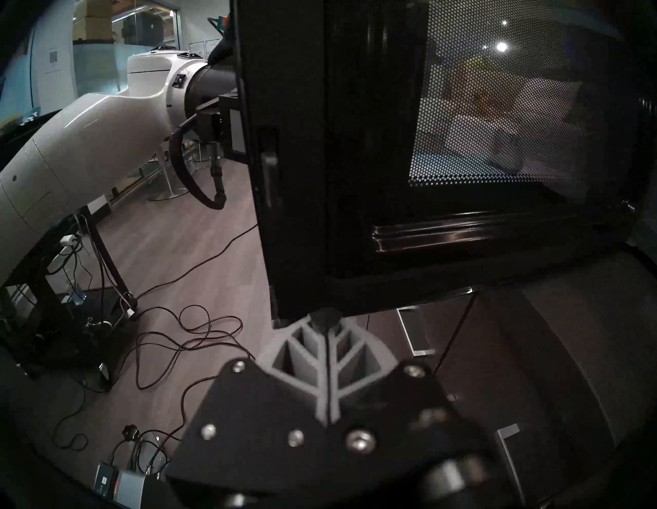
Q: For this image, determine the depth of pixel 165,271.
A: Roughly 60.1in.
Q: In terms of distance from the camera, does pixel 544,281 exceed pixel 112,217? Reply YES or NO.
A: NO.
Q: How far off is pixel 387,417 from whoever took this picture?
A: Roughly 2.1in.
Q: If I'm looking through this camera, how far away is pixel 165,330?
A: Roughly 45.4in.
